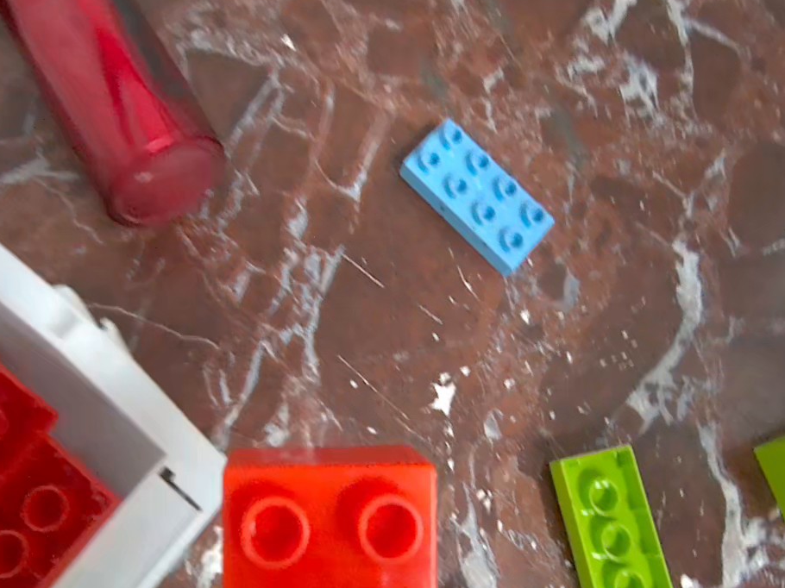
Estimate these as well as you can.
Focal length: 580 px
[request] If a level laser beam moves upward across the image from its bottom, which of the lime brick near (x=596, y=482) or the blue brick near (x=452, y=173) does it cross first?
[reply] The lime brick
[request] If a horizontal line sweeps up the photo from its bottom edge, which would it touch first, the lime brick near (x=596, y=482) or the blue brick near (x=452, y=173)?
[reply] The lime brick
[request] To focus on the red lego near (x=331, y=528) instead of the blue brick near (x=452, y=173), should a photographer set the lens nearer or farther?
[reply] Nearer
[request] If the image were flipped so that left becomes right, which side of the blue brick near (x=452, y=173) would the lime brick near (x=596, y=482) be on, right or left?
[reply] Left
[request] If a finger tracing straight across the picture must touch the blue brick near (x=452, y=173) before the lime brick near (x=596, y=482), does it start from the right or left?
[reply] Left
